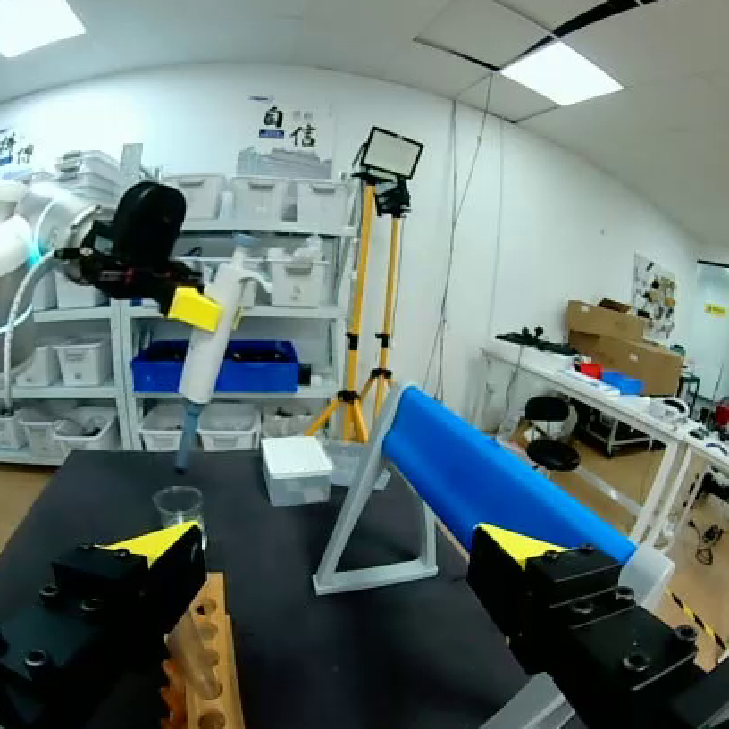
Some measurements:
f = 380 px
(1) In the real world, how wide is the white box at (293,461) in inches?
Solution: 4.4 in
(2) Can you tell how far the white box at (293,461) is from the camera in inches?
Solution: 24.2 in
